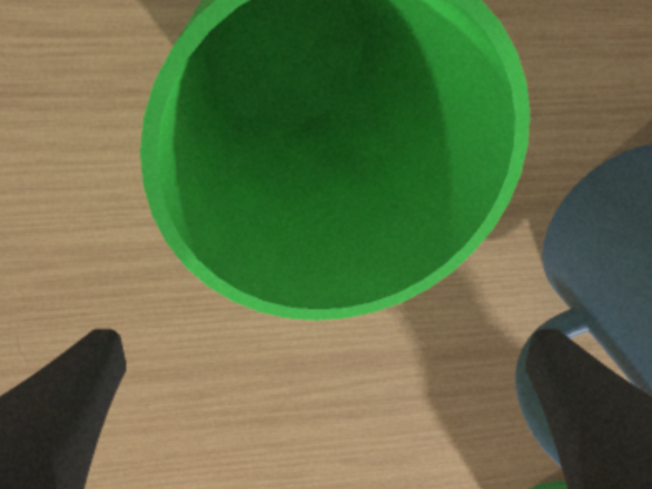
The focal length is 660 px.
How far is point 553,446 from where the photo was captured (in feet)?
0.687

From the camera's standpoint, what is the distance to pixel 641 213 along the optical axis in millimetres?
215

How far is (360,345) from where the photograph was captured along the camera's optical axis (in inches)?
10.39

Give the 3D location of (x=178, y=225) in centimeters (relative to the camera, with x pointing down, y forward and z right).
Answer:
(-0.4, 12.8, -2.9)

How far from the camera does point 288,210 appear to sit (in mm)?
170

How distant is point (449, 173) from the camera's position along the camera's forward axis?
0.152 meters

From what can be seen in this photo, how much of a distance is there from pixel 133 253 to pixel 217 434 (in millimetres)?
95

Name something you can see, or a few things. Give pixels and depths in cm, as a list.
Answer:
- cup (333, 132): 19.6 cm

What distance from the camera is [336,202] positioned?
173mm

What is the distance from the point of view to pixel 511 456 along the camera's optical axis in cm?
32.1

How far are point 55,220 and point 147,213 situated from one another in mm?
28

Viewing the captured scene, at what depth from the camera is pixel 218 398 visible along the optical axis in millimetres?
264

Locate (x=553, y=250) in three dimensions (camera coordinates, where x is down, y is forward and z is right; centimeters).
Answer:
(0.2, 24.8, 8.5)

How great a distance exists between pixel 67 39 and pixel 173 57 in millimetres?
91

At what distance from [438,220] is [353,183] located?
0.033 m
